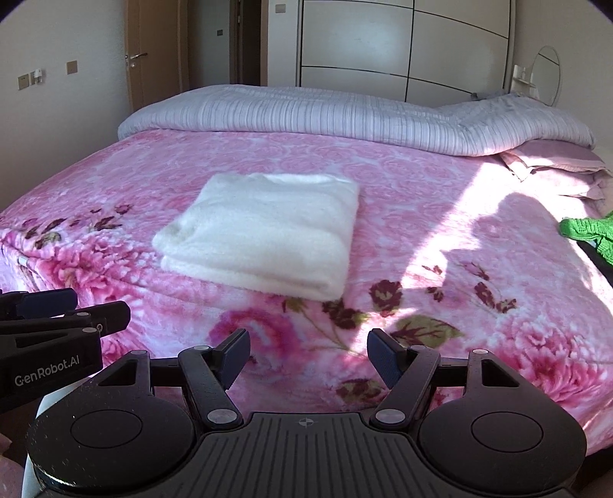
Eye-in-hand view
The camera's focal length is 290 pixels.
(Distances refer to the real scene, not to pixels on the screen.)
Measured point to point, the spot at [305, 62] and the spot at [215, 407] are 257.0 centimeters apart.
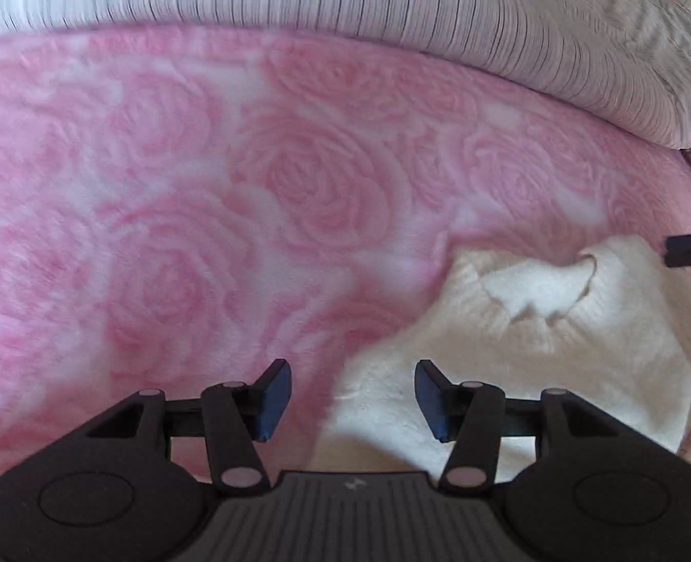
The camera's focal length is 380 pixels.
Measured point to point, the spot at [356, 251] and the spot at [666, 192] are 56.3 centimeters apart.
